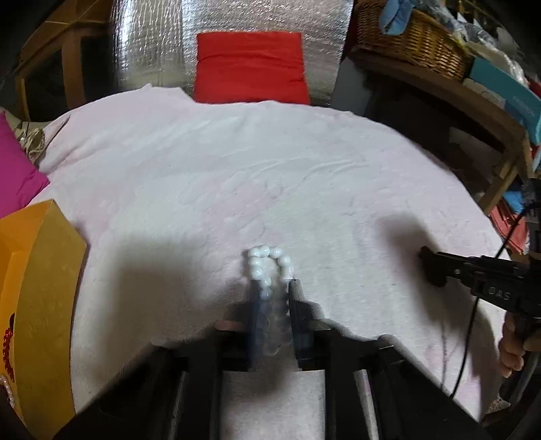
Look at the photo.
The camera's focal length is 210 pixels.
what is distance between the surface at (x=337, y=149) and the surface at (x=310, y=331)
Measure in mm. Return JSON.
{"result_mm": 308}

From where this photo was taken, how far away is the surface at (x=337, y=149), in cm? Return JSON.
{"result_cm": 31.2}

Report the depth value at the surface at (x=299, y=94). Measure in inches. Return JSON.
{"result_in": 23.9}

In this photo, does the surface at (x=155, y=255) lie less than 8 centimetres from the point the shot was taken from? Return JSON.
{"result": false}

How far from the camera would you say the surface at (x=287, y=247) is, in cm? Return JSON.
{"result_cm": 17.0}

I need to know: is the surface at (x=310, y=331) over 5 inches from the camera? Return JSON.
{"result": false}

